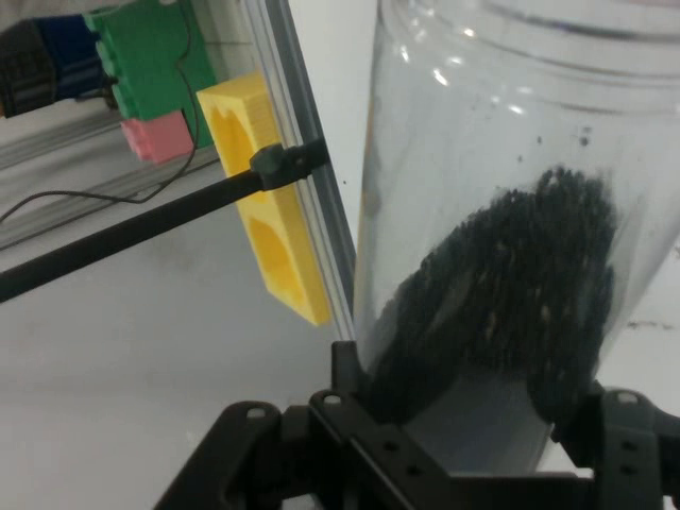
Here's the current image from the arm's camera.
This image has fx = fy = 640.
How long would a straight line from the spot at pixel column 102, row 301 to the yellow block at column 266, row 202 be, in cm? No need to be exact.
My estimate is 88 centimeters.
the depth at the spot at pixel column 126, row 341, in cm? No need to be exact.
The camera is 132 centimeters from the spot at pixel column 126, row 341.
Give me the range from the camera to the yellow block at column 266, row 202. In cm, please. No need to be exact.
78 centimeters or so.
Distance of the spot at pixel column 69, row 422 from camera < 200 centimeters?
yes
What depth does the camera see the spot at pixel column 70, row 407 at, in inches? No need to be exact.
46 inches.
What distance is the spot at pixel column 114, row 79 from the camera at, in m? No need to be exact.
The spot at pixel column 114, row 79 sits about 2.24 meters away.
